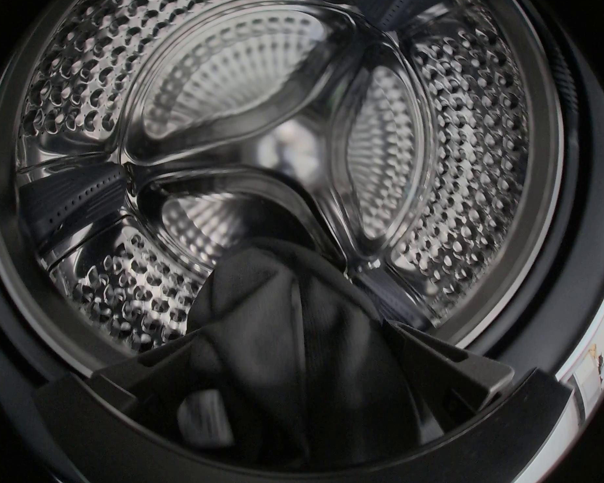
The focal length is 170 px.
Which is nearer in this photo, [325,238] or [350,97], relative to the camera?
[350,97]

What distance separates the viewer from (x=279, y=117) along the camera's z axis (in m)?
0.164

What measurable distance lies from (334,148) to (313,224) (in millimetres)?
108

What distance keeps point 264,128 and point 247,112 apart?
0.028m

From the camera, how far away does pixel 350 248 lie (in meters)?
0.290

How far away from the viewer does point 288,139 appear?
0.179 meters

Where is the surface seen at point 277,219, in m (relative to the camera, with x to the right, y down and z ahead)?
(-0.035, -0.032, 0.236)

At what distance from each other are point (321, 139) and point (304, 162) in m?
0.034

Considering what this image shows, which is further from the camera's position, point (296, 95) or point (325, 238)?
point (325, 238)

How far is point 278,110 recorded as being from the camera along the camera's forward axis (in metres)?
0.160

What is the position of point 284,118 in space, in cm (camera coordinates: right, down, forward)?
(-2.0, -13.9, 16.5)

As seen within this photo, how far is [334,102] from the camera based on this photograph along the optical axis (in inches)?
6.55

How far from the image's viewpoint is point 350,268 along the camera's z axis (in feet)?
0.988

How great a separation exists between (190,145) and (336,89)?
191 millimetres

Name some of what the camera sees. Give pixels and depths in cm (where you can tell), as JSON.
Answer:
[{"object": "drum", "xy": [260, 121], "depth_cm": 16.3}, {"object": "dark garment", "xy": [293, 330]}]

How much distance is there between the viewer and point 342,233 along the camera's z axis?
269 mm

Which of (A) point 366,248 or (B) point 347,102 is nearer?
(B) point 347,102

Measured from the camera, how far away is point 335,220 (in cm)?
25.2
